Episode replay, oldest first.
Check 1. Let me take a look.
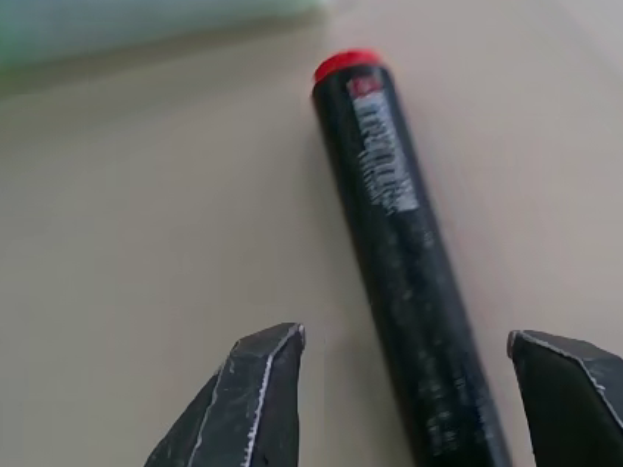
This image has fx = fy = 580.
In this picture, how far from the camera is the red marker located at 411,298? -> 0.116 m
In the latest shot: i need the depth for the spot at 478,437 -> 0.106 m
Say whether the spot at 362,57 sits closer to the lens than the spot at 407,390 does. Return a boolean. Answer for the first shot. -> False
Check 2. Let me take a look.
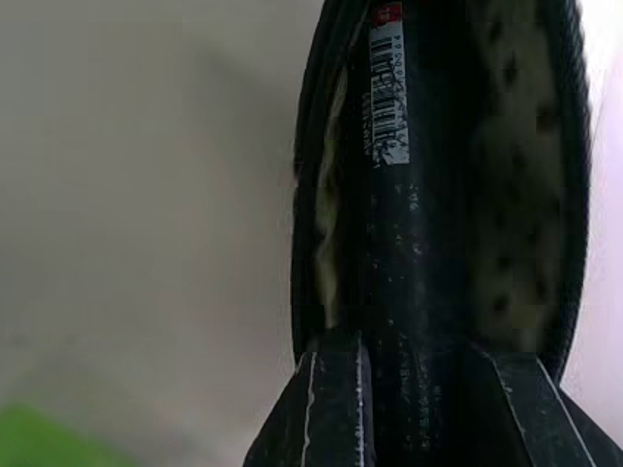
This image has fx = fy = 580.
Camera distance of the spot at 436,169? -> 0.102 m
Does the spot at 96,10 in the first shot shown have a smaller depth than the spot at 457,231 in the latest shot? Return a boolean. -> False
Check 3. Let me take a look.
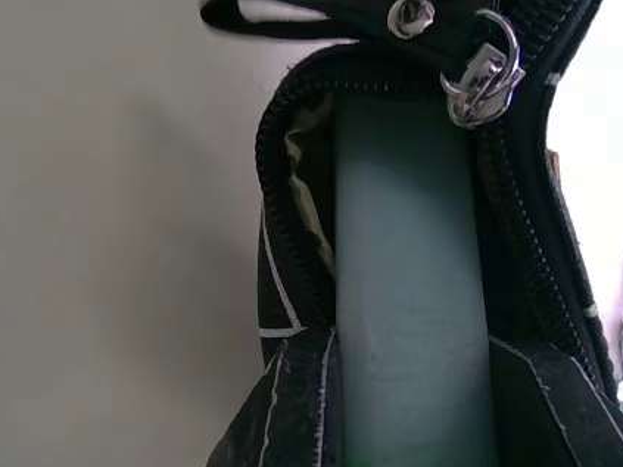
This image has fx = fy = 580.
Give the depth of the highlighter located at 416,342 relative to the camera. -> 0.084 m
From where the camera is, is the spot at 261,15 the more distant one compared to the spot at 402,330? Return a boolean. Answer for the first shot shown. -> True
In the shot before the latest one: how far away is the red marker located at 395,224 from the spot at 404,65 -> 0.029 m
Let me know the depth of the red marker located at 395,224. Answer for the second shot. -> 0.098 m
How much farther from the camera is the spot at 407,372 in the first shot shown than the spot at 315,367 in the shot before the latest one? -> 0.031 m
